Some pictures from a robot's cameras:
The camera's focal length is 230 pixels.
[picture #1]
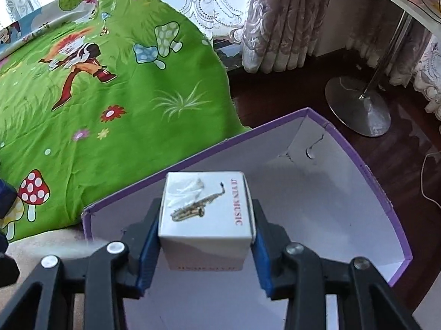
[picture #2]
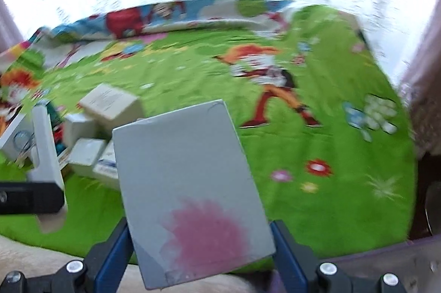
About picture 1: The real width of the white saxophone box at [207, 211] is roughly 4.3 cm.
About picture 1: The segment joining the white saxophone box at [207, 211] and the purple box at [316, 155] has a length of 26.0 cm.
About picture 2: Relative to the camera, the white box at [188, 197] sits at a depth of 10.9 cm.
